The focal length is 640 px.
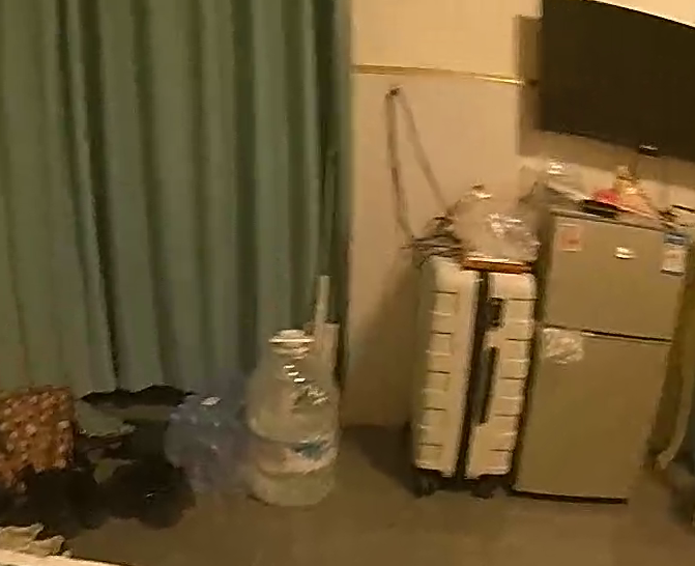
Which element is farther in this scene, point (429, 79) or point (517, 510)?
point (429, 79)

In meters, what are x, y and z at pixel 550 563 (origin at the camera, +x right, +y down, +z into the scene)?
(0.518, 0.640, 1.391)

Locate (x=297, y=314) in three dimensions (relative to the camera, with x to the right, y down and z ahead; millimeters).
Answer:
(-157, 100, 2017)

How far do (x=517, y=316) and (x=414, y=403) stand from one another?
374mm

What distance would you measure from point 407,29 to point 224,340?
1144 mm

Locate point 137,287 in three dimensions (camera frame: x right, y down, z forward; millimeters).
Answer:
(-679, 4, 2012)

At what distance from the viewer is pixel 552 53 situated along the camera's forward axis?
65.08 inches

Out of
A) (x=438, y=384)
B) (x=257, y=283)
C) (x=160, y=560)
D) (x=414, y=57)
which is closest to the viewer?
(x=160, y=560)

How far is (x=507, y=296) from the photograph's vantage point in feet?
4.92

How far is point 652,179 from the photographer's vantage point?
1.76 m

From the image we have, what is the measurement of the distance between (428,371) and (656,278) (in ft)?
2.10

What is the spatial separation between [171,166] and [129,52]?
40.2cm

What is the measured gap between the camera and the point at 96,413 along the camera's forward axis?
186.0 centimetres

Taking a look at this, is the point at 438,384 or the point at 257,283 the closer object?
the point at 438,384

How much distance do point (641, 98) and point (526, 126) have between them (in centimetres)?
36.2

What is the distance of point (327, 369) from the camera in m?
1.59

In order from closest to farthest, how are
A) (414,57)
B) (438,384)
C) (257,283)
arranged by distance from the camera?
(438,384) < (414,57) < (257,283)

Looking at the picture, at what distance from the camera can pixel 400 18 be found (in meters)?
1.75

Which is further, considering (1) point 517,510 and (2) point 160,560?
(1) point 517,510

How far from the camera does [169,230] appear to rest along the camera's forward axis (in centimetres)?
196.9

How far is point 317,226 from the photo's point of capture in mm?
1934

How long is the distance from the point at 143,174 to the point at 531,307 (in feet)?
4.02

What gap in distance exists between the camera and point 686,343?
5.849ft
